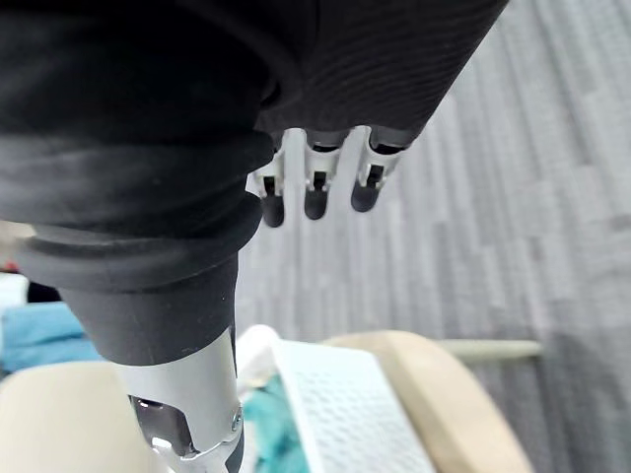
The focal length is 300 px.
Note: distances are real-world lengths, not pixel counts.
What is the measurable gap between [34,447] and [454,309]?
74.2cm

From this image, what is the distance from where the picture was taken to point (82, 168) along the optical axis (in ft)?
0.142

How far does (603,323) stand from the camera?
0.482 meters

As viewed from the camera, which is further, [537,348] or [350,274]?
[350,274]

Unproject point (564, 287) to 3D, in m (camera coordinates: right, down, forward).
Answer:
(0.457, 0.070, 0.530)

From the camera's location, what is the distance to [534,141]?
0.606 meters

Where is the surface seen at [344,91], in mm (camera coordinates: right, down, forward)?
(10, -41, 78)

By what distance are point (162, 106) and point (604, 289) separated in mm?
685

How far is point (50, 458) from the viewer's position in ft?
1.187

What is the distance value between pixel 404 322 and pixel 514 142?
472mm

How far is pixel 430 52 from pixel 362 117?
0.031 meters

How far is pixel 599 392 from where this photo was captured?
0.469 m

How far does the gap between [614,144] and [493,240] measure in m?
0.250

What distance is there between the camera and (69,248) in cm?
5.2

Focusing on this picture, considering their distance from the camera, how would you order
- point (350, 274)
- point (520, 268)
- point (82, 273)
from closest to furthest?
point (82, 273) < point (520, 268) < point (350, 274)

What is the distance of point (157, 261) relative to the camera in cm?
5.7

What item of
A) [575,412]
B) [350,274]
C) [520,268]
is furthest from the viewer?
[350,274]

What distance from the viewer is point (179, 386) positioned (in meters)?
0.078

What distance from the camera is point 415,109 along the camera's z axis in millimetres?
94

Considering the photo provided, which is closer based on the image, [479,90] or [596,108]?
[596,108]

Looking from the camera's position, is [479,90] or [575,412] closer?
[575,412]

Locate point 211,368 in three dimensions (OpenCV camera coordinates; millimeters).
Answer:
(-26, 33, 81)

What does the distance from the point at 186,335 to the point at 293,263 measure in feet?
3.584
